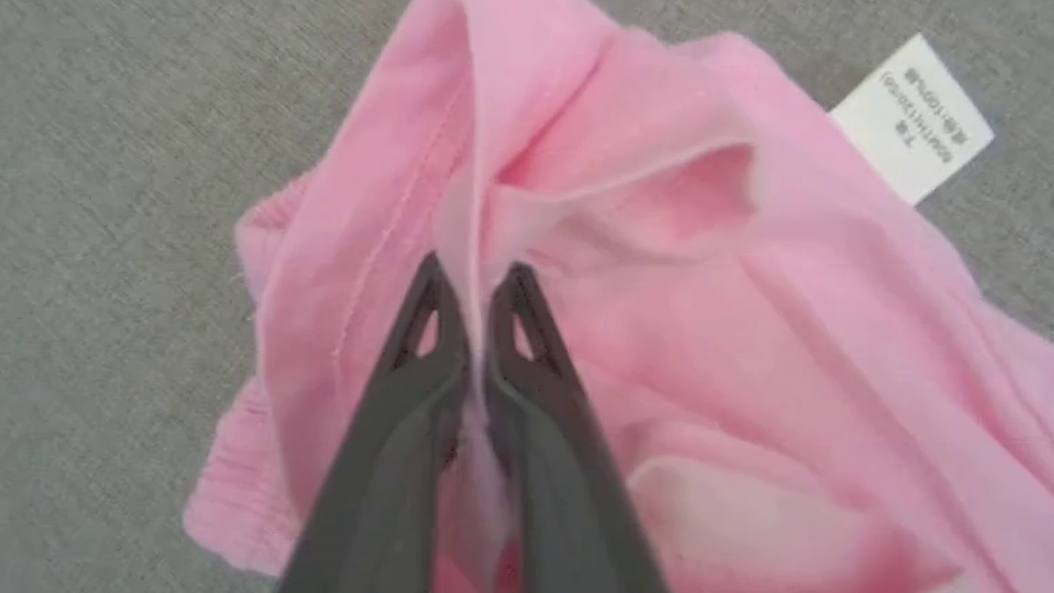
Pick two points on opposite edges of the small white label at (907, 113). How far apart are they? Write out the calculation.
True size ≈ 2.8 cm
Edge pixels: (872, 70), (957, 172)
Size in pixels = √((957 − 872)² + (172 − 70)²) = 133 px
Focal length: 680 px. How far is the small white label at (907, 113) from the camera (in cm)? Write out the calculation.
Distance = focal length × true size ÷ size in pixels = 680 × 2.8 ÷ 133 = 14.3 cm
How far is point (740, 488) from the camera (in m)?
0.119
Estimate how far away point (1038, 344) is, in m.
0.130
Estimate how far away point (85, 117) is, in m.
0.194
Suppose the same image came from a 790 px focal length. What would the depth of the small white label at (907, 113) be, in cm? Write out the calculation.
Distance = focal length × true size ÷ size in pixels = 790 × 2.8 ÷ 133 = 16.6 cm
